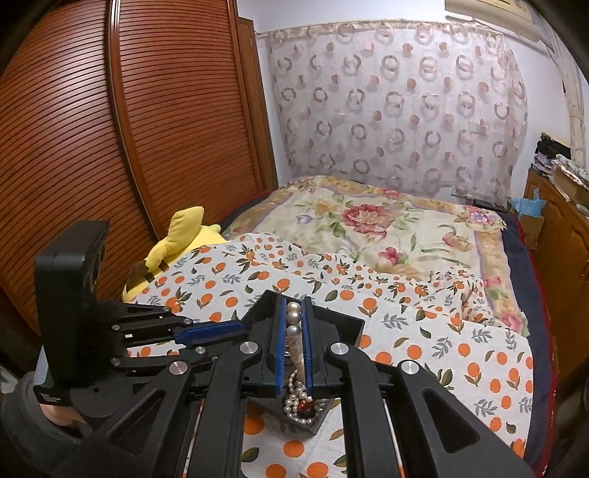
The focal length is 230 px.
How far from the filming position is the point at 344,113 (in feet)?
5.566

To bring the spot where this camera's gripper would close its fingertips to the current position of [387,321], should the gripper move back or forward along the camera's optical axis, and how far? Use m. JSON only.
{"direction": "forward", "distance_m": 0.152}

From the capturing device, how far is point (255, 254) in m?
0.667

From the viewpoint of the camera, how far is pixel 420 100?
1311 millimetres

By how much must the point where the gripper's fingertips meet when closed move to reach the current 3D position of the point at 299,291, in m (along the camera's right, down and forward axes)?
(0.009, 0.031, 0.221)

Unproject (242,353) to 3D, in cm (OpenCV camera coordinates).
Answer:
(-1.8, 3.8, 7.4)

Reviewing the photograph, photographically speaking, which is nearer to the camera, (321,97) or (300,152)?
(321,97)

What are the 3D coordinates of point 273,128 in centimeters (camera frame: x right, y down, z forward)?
(-19.7, -119.1, 203.3)

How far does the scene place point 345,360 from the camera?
7.0 centimetres

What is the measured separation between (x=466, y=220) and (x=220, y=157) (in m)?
1.302

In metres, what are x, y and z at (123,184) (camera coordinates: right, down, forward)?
(-0.645, -0.240, 0.658)

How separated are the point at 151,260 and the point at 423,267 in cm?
88.4

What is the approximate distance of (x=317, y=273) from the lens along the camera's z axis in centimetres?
69.3

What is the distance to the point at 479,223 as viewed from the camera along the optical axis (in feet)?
2.876

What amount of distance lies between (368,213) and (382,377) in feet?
3.605

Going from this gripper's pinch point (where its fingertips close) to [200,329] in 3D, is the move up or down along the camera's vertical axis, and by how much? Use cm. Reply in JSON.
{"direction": "down", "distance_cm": 2.8}

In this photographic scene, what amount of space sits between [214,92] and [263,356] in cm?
118.4

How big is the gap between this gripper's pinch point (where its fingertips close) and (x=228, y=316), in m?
0.230

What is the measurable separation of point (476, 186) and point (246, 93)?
74.94 inches

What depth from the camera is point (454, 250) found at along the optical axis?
0.768 meters

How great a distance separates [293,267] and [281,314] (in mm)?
605

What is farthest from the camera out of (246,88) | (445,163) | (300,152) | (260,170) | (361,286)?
(300,152)

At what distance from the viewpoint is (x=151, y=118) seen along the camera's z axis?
2.111 feet

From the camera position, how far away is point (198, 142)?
34.88 inches

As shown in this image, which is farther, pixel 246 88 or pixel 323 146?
pixel 323 146

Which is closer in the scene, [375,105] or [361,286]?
[361,286]

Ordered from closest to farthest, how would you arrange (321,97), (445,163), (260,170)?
1. (260,170)
2. (445,163)
3. (321,97)
